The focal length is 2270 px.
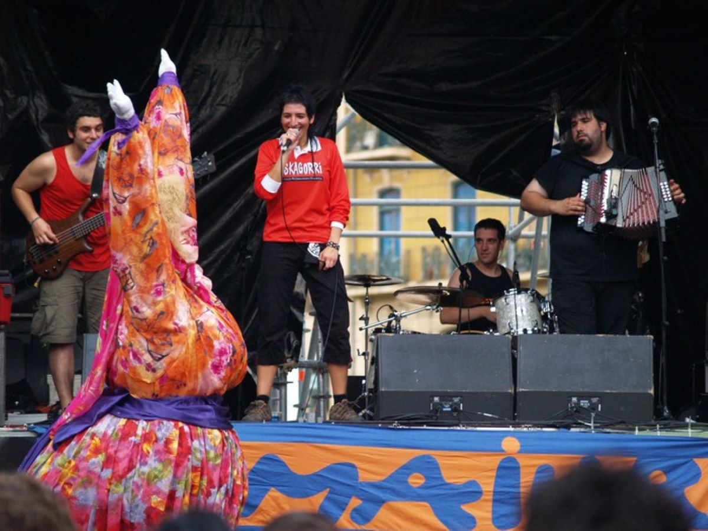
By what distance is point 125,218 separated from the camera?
23.2ft

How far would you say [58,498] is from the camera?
154 inches

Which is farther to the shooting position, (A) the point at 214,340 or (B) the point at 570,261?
(B) the point at 570,261

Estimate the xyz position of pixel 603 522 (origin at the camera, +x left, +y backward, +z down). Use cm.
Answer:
(-37, -341, 39)

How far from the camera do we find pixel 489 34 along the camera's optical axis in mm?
16203

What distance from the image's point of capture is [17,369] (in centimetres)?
1528

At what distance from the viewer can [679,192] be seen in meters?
13.7

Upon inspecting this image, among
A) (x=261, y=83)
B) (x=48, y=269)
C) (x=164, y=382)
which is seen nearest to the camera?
(x=164, y=382)

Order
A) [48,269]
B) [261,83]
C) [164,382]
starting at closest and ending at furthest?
1. [164,382]
2. [48,269]
3. [261,83]

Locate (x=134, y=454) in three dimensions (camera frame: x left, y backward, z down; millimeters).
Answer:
(679, -7012, 584)

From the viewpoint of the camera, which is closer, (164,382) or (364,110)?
(164,382)

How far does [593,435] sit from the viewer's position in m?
11.4

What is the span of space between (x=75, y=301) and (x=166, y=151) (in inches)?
249

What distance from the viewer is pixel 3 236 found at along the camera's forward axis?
1534 centimetres

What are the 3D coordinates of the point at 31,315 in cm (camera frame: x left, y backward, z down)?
(218, -1537, 34)

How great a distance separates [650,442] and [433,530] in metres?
1.18

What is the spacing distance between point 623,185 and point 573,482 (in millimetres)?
10264

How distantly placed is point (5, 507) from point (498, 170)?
12834 mm

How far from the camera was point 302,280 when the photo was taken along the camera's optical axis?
51.8 feet

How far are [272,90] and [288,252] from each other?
2.66 metres

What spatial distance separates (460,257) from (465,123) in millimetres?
40379

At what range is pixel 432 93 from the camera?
1614cm

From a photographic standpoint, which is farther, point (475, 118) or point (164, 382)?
point (475, 118)
